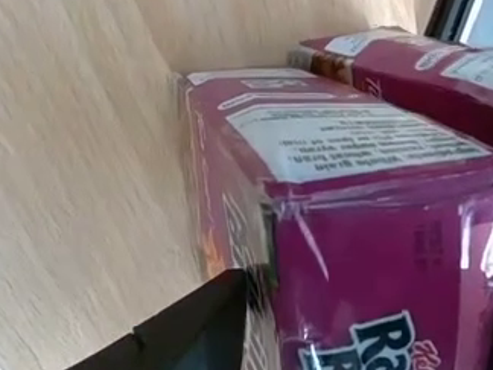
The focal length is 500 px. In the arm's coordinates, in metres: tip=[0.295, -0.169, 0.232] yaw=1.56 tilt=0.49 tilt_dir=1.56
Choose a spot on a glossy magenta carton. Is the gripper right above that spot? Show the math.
Glossy magenta carton: pixel (349, 239)
Going straight down, the gripper lands at: (363, 285)
Error right in the picture ≈ -0.018 m
Error up in the picture ≈ 0.025 m
Picture right, in the arm's axes = (cos(yaw), sin(yaw)) = (cos(1.56), sin(1.56)) = (0.011, 1.000)
Picture up, in the arm's axes = (-sin(yaw), cos(yaw)) = (-1.000, 0.011)
Move = error right × picture right + error up × picture up = -0.018 × (0.011, 1.000) + 0.025 × (-1.000, 0.011) = (-0.025, -0.018) m
Target = tip + move = (0.295, -0.169) + (-0.025, -0.018) = (0.270, -0.187) m
Distance to move = √((-0.025)² + (-0.018)²) = 0.031 m
Lined up (within 0.02 m)? 0.031 ≥ 0.02, so no
